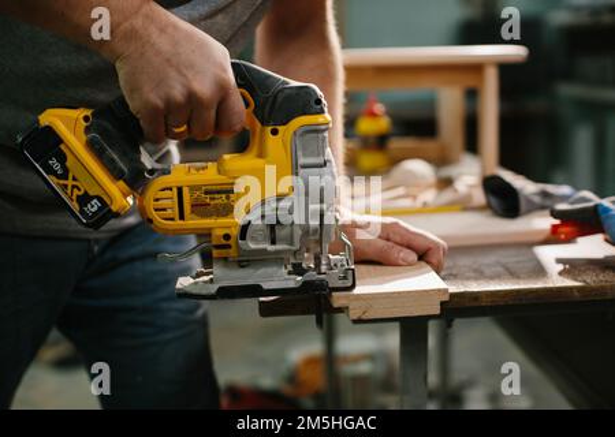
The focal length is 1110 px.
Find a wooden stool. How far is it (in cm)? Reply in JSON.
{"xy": [447, 86], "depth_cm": 185.7}
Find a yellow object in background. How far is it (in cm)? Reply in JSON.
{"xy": [372, 138], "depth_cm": 204.7}
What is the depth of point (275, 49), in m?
1.468
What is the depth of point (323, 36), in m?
1.441
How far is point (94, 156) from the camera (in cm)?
119.5
